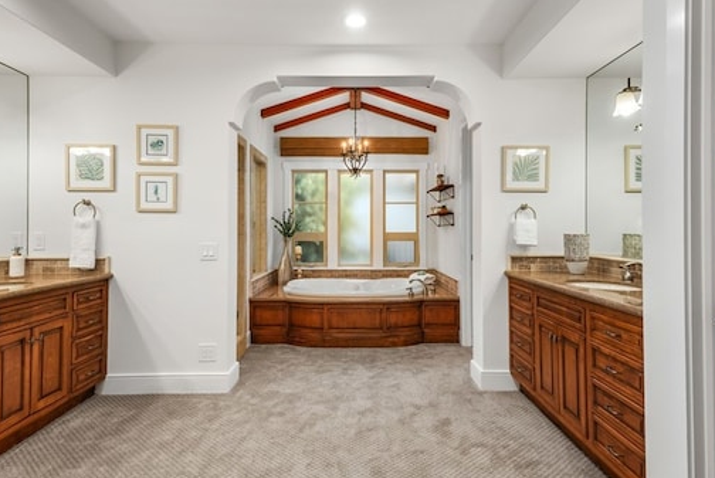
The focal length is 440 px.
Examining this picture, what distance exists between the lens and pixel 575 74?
3.21 m

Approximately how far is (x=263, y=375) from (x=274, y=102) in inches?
127

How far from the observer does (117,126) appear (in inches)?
126

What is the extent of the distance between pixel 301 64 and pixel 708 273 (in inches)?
111

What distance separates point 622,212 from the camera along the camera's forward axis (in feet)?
9.58

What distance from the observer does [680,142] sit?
1.47m

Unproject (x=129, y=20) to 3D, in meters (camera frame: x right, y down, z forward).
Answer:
(-1.51, -1.45, 2.84)

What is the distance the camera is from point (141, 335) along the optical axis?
3.26 meters

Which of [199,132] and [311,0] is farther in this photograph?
[199,132]

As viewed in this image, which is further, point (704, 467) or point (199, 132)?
point (199, 132)

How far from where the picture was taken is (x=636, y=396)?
1875mm

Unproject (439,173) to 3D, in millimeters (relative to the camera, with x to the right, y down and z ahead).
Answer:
(1064, -858, 5669)

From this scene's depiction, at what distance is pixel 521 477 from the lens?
219cm

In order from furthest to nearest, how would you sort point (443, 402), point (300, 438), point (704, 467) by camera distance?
1. point (443, 402)
2. point (300, 438)
3. point (704, 467)

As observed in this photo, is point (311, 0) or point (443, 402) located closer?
point (311, 0)

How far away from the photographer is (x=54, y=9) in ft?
8.30

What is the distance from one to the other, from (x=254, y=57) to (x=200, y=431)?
260cm

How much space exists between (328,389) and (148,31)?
2902mm

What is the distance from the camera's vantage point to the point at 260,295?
488cm

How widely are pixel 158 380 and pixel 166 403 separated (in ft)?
0.80

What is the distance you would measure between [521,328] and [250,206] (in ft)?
9.98

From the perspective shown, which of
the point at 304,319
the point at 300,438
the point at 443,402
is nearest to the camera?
the point at 300,438

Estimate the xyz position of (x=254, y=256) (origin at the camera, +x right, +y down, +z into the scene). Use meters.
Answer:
(-1.28, 0.21, 5.45)
